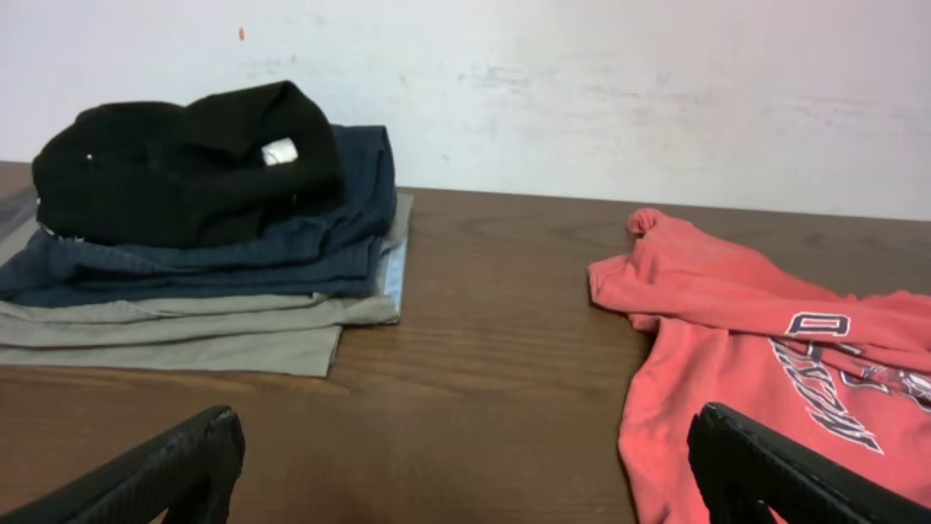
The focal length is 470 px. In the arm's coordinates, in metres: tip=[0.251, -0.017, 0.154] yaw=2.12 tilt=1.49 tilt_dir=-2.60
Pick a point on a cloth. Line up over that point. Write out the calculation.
Cloth: at (153, 176)
Spot straight below the gripper: below the image
Gap right in the image ≈ -0.238 m
Gap up in the image ≈ 0.280 m
Image right, in the arm's axes = (cos(yaw), sin(yaw)) = (cos(2.12), sin(2.12)) = (-0.522, 0.853)
Image up, in the arm's axes = (-sin(yaw), cos(yaw)) = (-0.853, -0.522)
Move = gap right × image right + gap up × image up = -0.238 × (-0.522, 0.853) + 0.280 × (-0.853, -0.522) = (-0.115, -0.349) m
Goal = tip + move = (0.251, -0.017) + (-0.115, -0.349) = (0.136, -0.366) m
Length of the move = √((-0.115)² + (-0.349)²) = 0.367 m
Already lined up (within 0.02 m)? 0.367 ≥ 0.02, so no
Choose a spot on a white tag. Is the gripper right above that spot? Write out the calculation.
White tag: at (280, 153)
Spot straight below the gripper: below the image
Gap right in the image ≈ -0.161 m
Gap up in the image ≈ 0.344 m
Image right, in the arm's axes = (cos(yaw), sin(yaw)) = (cos(2.12), sin(2.12)) = (-0.522, 0.853)
Image up, in the arm's axes = (-sin(yaw), cos(yaw)) = (-0.853, -0.522)
Move = gap right × image right + gap up × image up = -0.161 × (-0.522, 0.853) + 0.344 × (-0.853, -0.522) = (-0.209, -0.317) m
Goal = tip + move = (0.251, -0.017) + (-0.209, -0.317) = (0.042, -0.334) m
Length of the move = √((-0.209)² + (-0.317)²) = 0.380 m
Lined up (within 0.02 m)? 0.380 ≥ 0.02, so no
